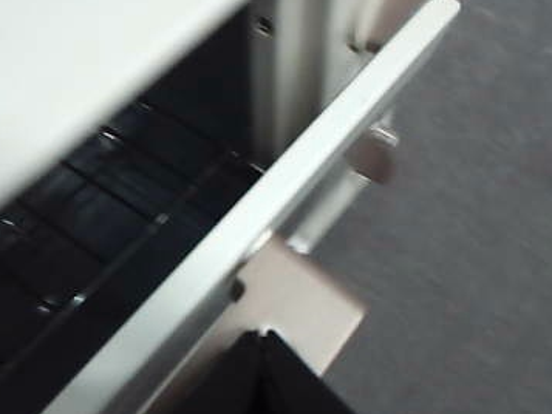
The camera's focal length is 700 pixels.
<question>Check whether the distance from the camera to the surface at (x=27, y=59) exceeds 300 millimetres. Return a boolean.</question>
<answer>False</answer>
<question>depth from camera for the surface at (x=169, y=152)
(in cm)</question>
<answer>33.6 centimetres.</answer>
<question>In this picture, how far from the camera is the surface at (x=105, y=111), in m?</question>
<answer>0.146 metres.</answer>
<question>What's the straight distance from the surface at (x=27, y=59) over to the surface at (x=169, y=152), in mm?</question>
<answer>188 millimetres.</answer>
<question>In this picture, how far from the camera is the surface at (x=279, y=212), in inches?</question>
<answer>6.0 inches.</answer>
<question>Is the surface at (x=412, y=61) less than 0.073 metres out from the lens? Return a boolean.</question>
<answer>False</answer>
